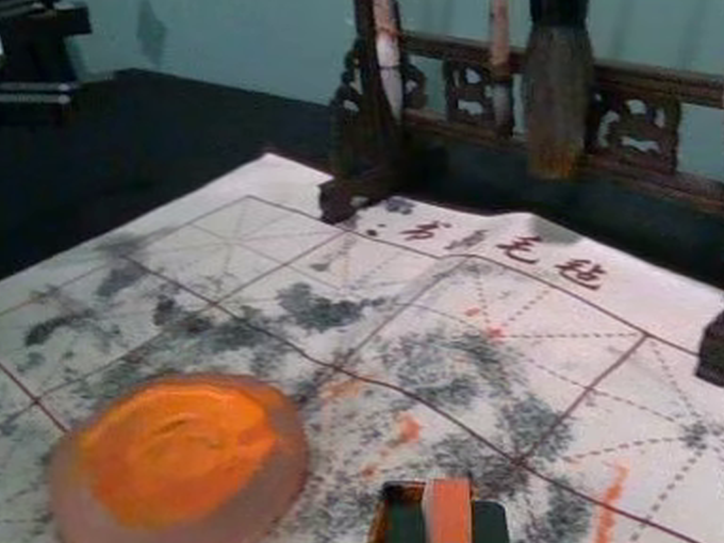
(1) Between the orange ink at (180, 449) and point (72, 53), what's closest to the camera?
Solution: The nearer one is the orange ink at (180, 449).
(2) the camera and point (634, 479) more than 40 cm apart?
Solution: No
(3) Find the distance between point (672, 332) and the camera. Answer in centimetres.
Solution: Its depth is about 31.8 cm.
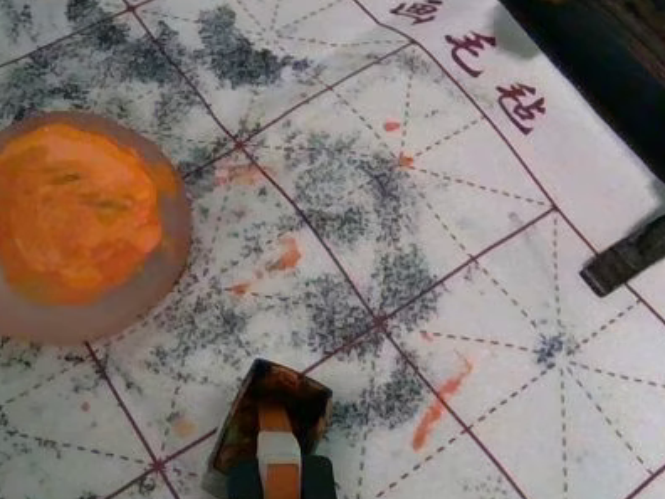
(4) Between point (657, 358) and point (34, 358), what's closest to the camera?
Solution: The nearer one is point (34, 358).
(5) the camera and point (608, 86) more than 60 cm apart?
Solution: No
(6) Find the distance between point (538, 244) and the camera. Answer in centimetres.
Solution: Its depth is about 28.6 cm.
